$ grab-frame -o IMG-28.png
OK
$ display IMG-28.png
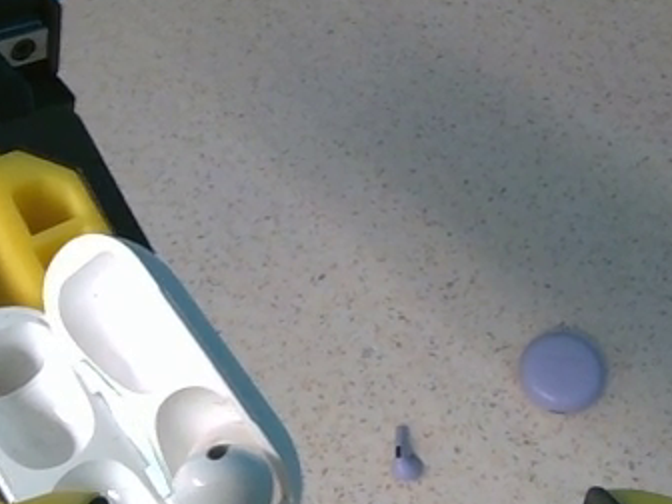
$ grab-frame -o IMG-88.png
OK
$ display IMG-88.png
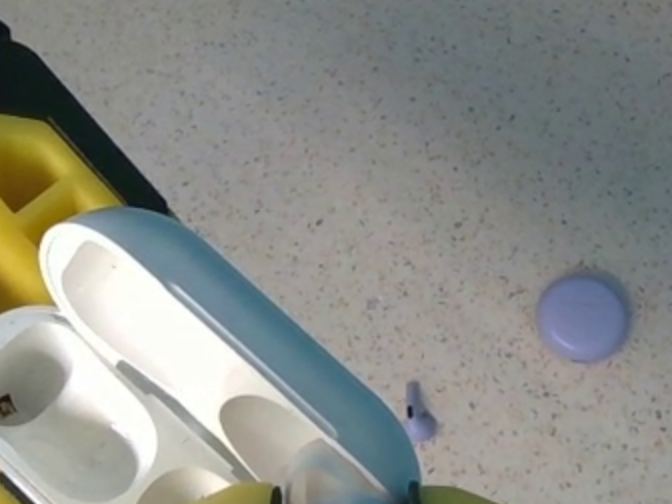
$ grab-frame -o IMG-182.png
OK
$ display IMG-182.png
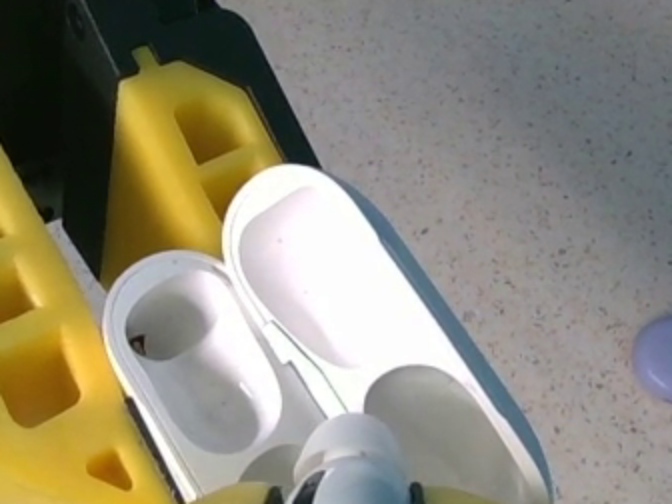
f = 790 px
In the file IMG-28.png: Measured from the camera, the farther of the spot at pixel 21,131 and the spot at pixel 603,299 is the spot at pixel 603,299.
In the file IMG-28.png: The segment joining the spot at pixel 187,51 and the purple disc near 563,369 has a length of 405 millimetres.
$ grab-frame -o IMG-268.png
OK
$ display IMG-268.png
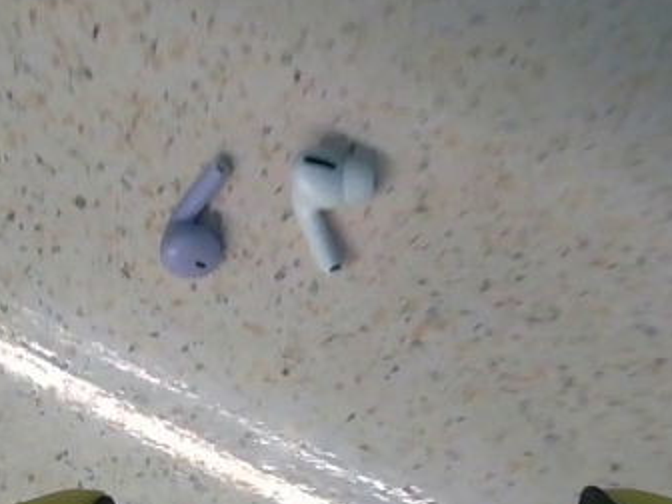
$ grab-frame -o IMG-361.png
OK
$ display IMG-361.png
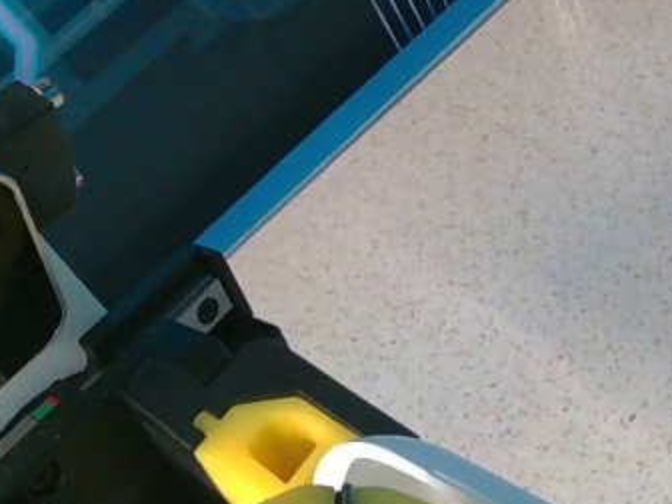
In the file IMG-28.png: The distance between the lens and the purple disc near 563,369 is 460 millimetres.
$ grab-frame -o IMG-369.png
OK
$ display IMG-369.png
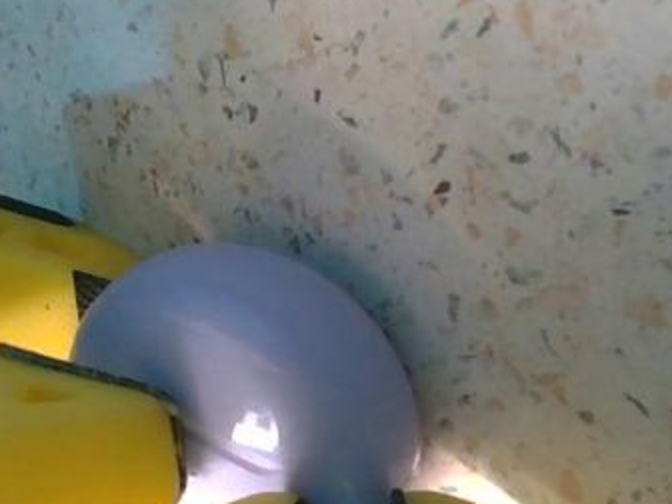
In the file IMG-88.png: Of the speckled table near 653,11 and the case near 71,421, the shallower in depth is the case.
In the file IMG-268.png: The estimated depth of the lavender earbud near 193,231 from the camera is 211 millimetres.
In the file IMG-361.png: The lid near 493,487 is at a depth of 102 millimetres.
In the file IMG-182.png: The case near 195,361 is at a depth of 110 millimetres.
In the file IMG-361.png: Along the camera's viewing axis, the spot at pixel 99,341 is 157 millimetres out.
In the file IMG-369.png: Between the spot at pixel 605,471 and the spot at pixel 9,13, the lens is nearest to the spot at pixel 605,471.
